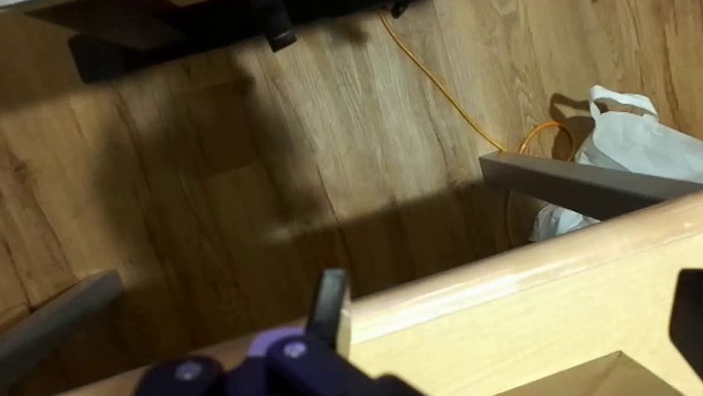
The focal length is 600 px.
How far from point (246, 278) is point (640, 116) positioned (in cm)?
80.8

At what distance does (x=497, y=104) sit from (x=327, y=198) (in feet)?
1.29

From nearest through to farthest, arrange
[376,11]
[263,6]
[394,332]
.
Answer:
1. [263,6]
2. [394,332]
3. [376,11]

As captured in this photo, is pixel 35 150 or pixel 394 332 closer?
pixel 394 332

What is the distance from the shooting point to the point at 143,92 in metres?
1.17

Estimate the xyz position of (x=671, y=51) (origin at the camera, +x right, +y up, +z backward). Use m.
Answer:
(0.667, 0.306, -1.217)

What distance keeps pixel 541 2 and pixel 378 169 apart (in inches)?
18.17

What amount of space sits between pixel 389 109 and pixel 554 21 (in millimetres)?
376

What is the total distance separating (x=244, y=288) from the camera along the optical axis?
122.7 centimetres

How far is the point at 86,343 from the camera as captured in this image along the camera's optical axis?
1.23m

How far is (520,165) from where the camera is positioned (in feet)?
3.18

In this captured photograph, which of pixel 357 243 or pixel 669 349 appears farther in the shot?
pixel 357 243

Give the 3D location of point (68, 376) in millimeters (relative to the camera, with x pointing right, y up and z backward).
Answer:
(-565, -360, -1235)

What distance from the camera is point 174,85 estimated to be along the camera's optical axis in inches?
46.04

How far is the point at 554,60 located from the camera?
3.948 feet

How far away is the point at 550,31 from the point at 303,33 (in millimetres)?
490

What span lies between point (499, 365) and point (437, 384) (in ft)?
0.17

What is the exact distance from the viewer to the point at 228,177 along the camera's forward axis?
1197 millimetres

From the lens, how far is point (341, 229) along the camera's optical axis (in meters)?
1.22

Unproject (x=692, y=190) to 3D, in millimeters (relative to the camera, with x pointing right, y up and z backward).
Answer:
(310, 7, -522)

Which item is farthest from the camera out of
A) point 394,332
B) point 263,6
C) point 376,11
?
point 376,11

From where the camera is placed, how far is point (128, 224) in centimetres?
119.9

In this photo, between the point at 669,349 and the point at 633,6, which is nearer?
the point at 669,349
